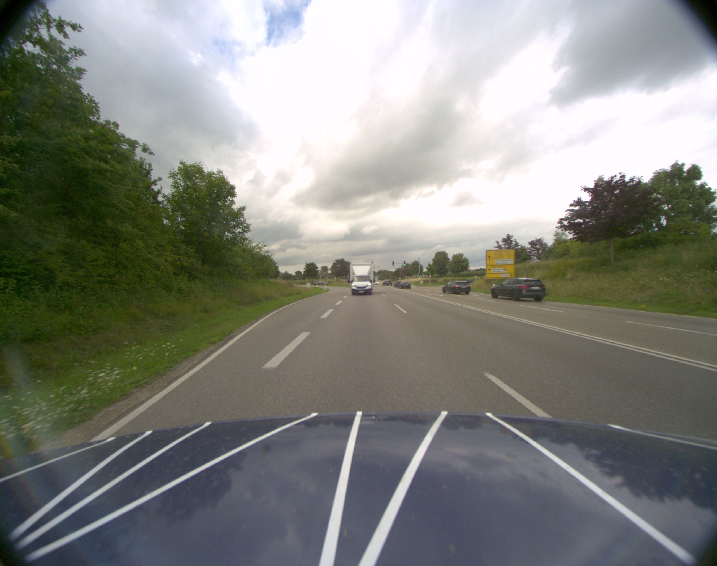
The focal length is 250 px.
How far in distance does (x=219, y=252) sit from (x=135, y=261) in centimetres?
813

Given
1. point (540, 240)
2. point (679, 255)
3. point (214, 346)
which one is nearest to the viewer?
point (214, 346)

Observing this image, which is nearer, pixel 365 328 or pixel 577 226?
pixel 365 328

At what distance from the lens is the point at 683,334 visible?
733cm

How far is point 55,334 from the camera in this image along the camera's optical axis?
20.1ft

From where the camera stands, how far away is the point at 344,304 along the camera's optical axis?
17559mm

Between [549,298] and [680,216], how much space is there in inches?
795

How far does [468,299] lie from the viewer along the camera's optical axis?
2035 cm

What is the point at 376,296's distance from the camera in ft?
80.3

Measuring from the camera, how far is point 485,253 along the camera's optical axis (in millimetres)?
34271

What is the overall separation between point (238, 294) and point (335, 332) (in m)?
15.2

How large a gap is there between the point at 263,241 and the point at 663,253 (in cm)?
4048

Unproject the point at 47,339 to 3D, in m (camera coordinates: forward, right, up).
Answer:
(6.06, -7.51, -1.29)

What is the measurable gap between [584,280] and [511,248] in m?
21.2

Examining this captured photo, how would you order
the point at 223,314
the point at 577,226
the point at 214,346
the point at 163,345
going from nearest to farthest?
1. the point at 214,346
2. the point at 163,345
3. the point at 223,314
4. the point at 577,226

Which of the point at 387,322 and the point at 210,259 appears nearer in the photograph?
the point at 387,322

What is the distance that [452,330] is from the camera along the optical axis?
808 centimetres

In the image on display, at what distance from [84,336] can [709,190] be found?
4493 cm

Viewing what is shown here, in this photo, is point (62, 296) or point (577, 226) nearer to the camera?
point (62, 296)

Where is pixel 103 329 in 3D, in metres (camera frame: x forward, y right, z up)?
(7.68, -7.84, -1.35)

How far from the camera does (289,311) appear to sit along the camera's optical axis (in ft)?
47.9

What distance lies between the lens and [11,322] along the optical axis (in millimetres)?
5848

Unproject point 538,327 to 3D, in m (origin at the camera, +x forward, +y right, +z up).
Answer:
(8.54, 6.05, -1.42)
